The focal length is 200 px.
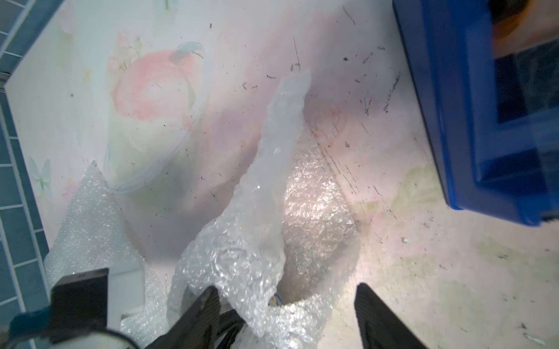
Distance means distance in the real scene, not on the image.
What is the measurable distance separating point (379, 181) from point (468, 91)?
0.082 meters

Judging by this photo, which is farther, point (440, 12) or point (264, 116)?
point (264, 116)

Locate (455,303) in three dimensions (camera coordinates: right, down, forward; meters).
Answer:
(0.138, 0.092, 0.154)

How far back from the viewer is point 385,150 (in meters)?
0.161

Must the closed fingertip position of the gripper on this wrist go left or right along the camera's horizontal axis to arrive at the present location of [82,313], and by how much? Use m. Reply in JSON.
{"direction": "left", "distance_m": 0.118}

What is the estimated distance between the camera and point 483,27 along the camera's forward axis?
0.278 feet

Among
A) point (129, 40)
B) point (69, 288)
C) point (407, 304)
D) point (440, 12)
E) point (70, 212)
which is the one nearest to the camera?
point (440, 12)

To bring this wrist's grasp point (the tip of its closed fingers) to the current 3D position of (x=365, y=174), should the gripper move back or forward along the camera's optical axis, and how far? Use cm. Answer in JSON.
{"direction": "forward", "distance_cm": 7.4}

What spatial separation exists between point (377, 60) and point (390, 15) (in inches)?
1.20

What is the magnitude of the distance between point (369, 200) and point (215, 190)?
0.170 meters

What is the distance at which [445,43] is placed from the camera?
98 mm

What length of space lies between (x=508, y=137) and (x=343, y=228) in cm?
11.8

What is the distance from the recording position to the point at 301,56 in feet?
0.589

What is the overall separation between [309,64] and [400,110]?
85mm

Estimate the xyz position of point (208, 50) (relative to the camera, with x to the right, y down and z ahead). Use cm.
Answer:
(-8.1, -13.4, 21.9)

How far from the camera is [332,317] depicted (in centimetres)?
19.6

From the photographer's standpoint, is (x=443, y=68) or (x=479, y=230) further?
(x=479, y=230)

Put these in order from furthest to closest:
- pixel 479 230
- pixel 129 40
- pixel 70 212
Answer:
pixel 70 212, pixel 129 40, pixel 479 230

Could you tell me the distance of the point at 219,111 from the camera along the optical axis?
0.222 metres

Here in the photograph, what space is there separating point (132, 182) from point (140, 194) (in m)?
0.023

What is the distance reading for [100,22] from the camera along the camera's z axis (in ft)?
0.945

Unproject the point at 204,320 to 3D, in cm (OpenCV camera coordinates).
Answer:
(-3.0, 5.3, 7.8)

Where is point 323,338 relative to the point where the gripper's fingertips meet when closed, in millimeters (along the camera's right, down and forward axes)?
(44, 104, 107)

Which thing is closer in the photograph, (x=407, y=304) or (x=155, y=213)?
(x=407, y=304)

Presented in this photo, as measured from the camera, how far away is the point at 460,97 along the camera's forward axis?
0.328 feet

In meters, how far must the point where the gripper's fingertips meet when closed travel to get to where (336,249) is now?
0.106

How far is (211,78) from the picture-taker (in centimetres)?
22.2
